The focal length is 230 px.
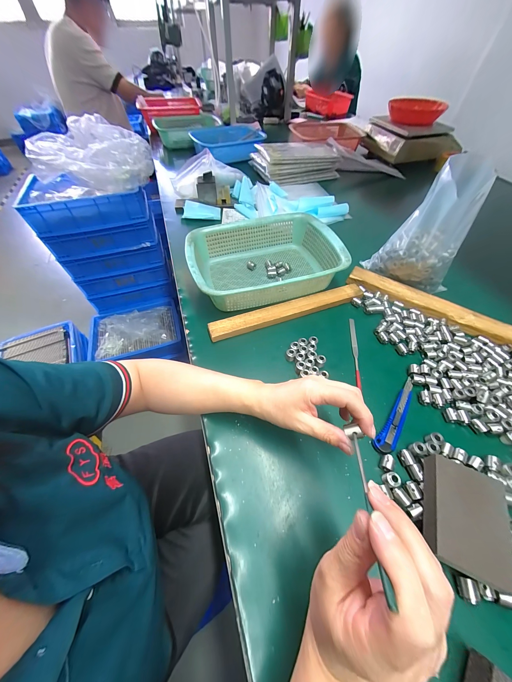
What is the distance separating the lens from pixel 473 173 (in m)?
0.38

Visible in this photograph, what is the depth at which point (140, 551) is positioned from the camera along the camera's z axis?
22.0cm

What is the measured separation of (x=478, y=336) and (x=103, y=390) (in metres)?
0.58

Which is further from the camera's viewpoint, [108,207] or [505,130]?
[505,130]

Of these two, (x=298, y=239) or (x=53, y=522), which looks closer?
(x=53, y=522)

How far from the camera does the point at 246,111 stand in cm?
122.3

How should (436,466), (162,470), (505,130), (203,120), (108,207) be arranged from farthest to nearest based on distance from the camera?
(505,130)
(203,120)
(108,207)
(162,470)
(436,466)

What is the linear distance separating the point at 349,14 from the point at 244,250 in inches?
61.66

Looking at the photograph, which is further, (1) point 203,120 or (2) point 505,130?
(2) point 505,130

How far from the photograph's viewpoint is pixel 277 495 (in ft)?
0.92

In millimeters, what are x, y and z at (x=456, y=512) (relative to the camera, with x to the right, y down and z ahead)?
(205, 175, 239)

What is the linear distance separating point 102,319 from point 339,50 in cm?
195.9

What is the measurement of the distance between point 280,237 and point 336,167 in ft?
1.60

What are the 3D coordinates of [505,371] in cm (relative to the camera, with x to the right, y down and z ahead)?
(38.9, 4.8, 36.6)

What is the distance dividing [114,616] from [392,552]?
0.675ft

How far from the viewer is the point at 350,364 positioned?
38.8 centimetres

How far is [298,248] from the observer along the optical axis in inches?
21.97

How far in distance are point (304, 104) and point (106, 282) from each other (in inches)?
57.00

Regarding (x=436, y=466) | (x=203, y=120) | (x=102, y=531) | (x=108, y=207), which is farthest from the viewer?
(x=203, y=120)

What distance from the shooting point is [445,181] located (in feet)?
1.13

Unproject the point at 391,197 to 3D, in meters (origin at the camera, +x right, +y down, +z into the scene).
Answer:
(0.525, -0.559, 0.910)

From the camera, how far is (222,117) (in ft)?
3.80

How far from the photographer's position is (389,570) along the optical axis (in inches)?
4.48
